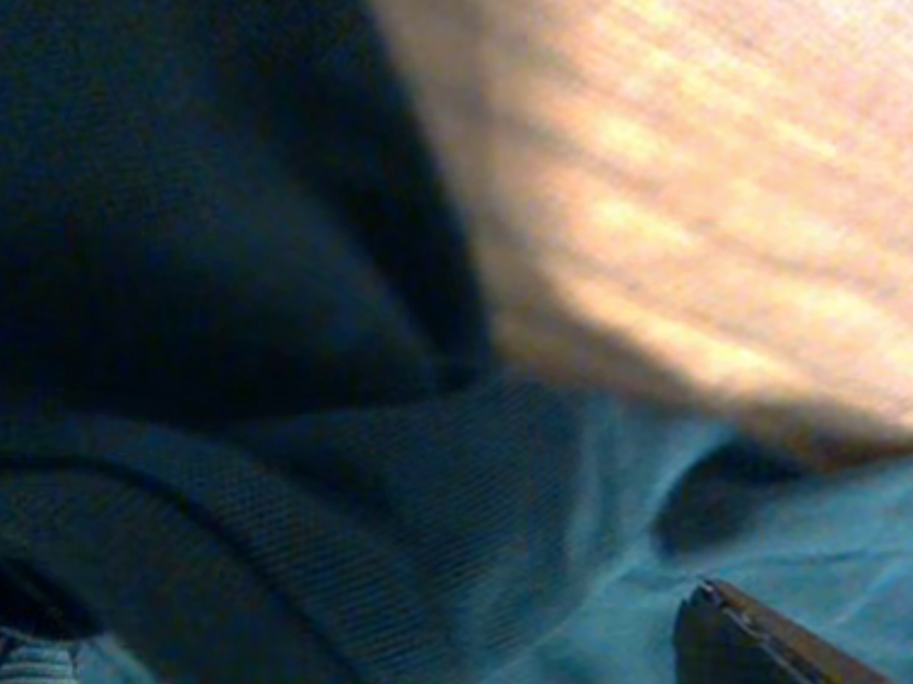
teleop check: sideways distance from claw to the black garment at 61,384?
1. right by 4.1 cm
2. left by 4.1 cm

2. left by 4.1 cm

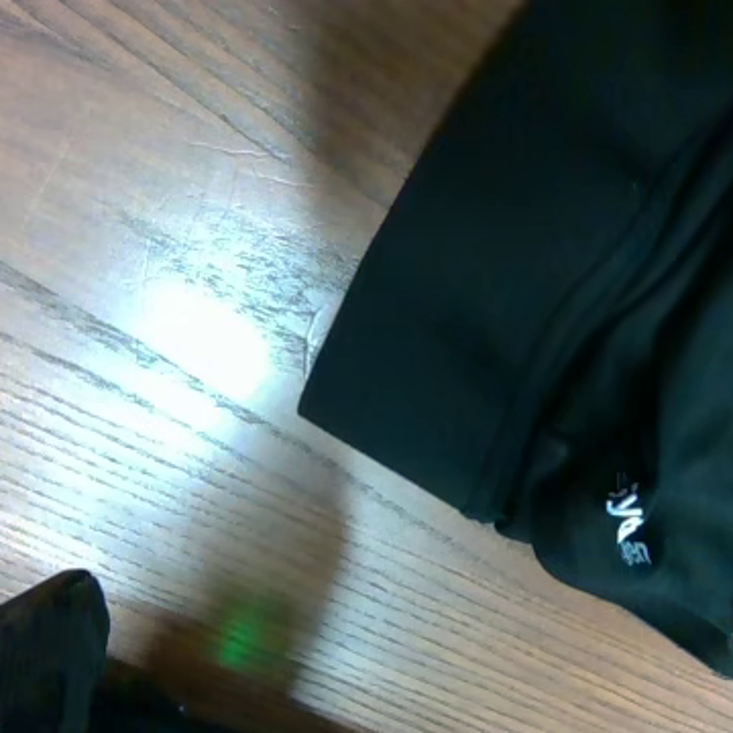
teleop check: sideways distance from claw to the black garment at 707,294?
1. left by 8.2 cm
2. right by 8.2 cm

2. right by 8.2 cm

